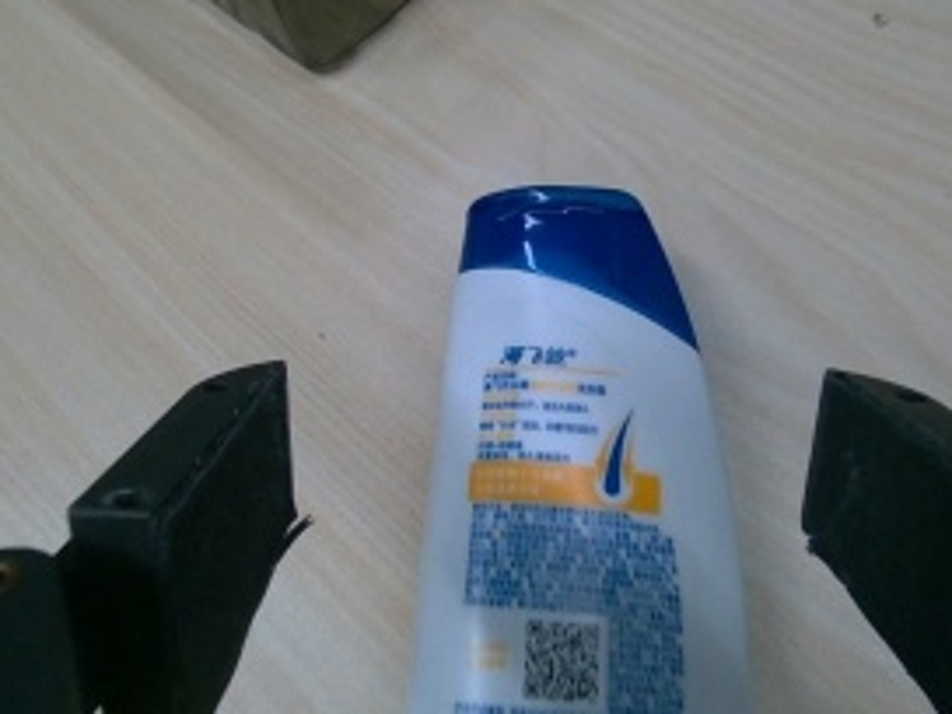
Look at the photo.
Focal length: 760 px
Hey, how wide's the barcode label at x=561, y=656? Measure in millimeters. 12 mm
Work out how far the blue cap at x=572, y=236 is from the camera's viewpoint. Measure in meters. 0.160 m
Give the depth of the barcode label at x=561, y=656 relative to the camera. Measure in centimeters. 12.5 cm
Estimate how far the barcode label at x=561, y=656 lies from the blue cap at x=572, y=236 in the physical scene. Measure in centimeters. 8.2 cm
